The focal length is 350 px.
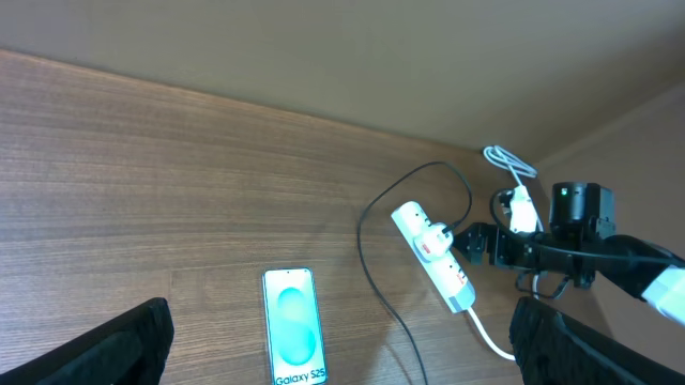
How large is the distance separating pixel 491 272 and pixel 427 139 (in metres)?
0.319

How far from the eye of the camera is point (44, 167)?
38.8 cm

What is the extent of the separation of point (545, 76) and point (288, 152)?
0.514m

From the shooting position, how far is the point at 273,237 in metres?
0.492

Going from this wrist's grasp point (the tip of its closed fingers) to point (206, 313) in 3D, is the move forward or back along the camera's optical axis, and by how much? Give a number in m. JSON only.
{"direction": "forward", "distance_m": 0.308}

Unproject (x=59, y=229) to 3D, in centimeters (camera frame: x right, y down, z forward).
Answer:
(-30.5, 3.8, 36.9)

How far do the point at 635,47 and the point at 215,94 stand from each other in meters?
0.754

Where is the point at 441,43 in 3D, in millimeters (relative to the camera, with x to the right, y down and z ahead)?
(156, -238, 545)

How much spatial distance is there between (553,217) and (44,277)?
24.43 inches

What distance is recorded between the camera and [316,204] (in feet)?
1.824

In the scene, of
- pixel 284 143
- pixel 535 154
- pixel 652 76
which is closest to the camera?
pixel 284 143

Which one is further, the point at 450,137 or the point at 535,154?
the point at 535,154

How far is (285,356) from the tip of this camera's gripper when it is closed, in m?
0.369

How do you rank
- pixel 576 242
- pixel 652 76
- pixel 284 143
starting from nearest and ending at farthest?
pixel 576 242
pixel 284 143
pixel 652 76

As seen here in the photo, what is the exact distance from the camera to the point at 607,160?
33.09 inches

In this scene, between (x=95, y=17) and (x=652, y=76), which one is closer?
(x=95, y=17)

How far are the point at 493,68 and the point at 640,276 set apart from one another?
40.0cm

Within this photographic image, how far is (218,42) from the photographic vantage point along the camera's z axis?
47.6cm

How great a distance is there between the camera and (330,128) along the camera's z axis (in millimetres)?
654

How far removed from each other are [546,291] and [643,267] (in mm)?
418

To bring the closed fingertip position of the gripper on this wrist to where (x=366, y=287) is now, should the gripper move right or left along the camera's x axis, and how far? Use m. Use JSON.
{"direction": "right", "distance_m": 0.038}

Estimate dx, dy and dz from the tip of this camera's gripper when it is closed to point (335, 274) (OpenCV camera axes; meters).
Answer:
(-0.009, 0.086, 0.420)

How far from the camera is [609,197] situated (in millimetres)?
460

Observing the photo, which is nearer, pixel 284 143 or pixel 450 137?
pixel 284 143

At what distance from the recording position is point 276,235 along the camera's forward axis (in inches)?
19.52

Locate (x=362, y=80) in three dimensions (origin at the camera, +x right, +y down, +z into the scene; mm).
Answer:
(34, -193, 592)

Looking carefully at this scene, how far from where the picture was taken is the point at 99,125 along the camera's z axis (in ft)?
1.443
